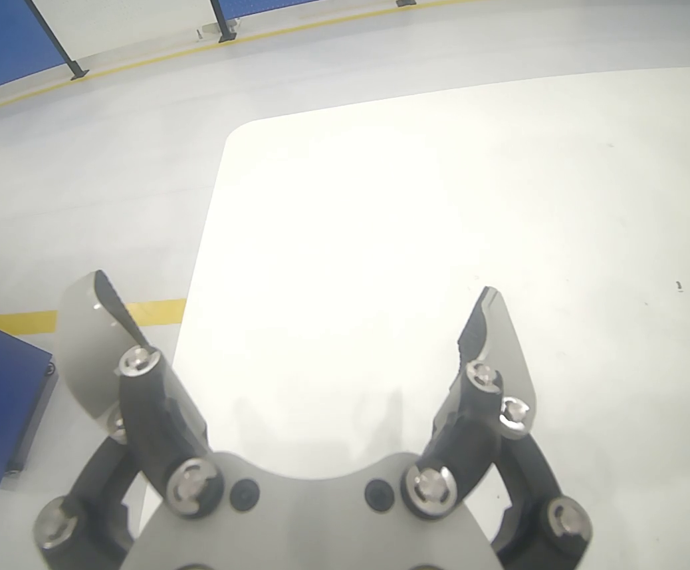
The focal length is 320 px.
Estimate depth: the point at <648, 243>. Answer: 0.32 metres
Depth of the point at <106, 87> from the viewer? Answer: 2.31 metres
How much distance separates the camera from the point at <405, 56>? Answer: 1.95 metres
How far does the camera sit from the point at <99, 95>? Answer: 2.24 metres
